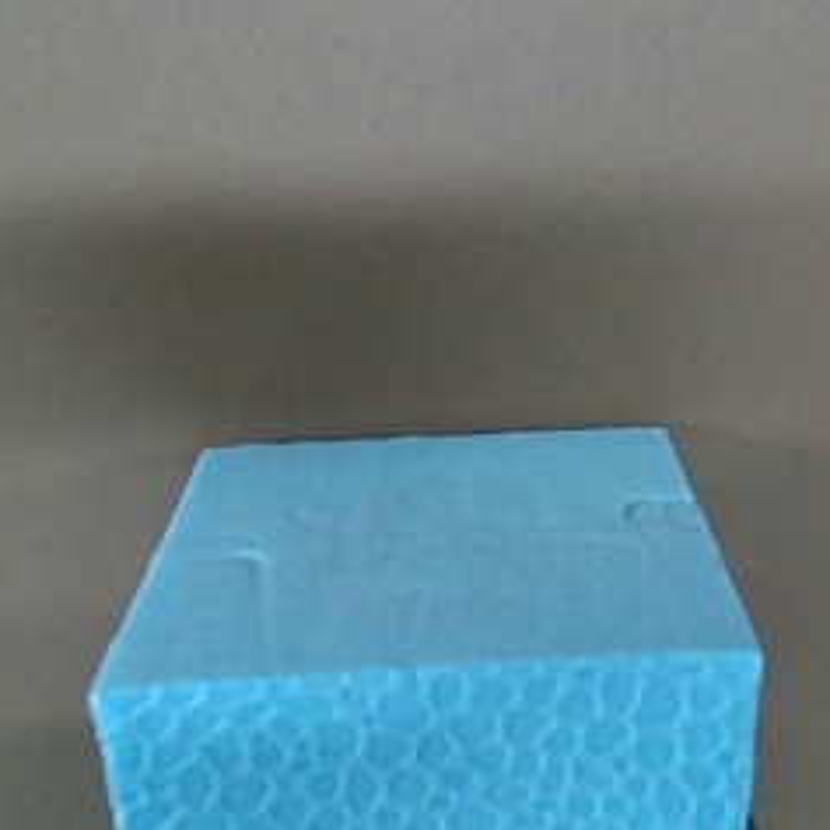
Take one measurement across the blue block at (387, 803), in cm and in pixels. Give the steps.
True span ~ 5.8 cm
Edge pixels: (113, 803), (747, 803)
Span in the image = 747 - 113 = 634 px
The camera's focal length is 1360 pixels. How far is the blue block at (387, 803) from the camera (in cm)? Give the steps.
Depth = focal length * true span / span in the image = 1360 * 5.8 / 634 = 12.4 cm
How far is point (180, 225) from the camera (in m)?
0.157
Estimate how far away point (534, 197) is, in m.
0.159
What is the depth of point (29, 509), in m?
0.166
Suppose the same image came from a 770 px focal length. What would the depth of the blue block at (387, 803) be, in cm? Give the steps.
Depth = focal length * true span / span in the image = 770 * 5.8 / 634 = 7.0 cm
